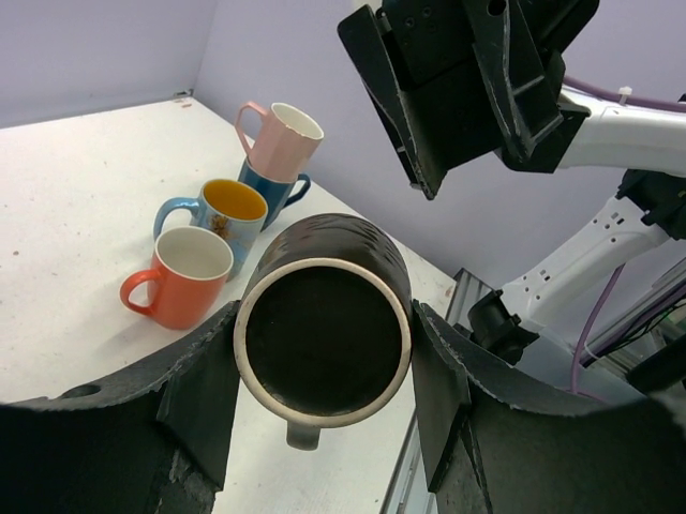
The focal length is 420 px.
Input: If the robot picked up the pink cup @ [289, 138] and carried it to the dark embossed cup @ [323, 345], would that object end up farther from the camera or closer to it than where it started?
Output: Closer
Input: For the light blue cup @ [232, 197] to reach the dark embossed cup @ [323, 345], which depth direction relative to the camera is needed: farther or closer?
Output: Closer
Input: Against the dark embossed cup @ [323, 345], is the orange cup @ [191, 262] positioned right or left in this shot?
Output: Left
